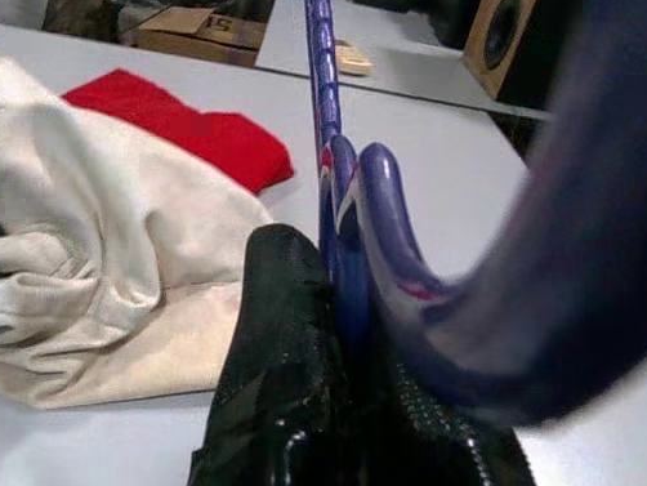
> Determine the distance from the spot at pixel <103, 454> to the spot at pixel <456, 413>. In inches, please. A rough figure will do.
Around 8 in.
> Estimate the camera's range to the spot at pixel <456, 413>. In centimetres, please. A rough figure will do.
About 7 cm.
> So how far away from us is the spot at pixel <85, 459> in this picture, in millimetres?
Depth: 221 mm.
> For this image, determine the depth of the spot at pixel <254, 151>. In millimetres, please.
Roughly 426 mm from the viewpoint.
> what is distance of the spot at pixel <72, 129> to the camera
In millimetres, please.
240 mm or so.
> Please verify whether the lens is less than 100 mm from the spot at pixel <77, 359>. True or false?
false
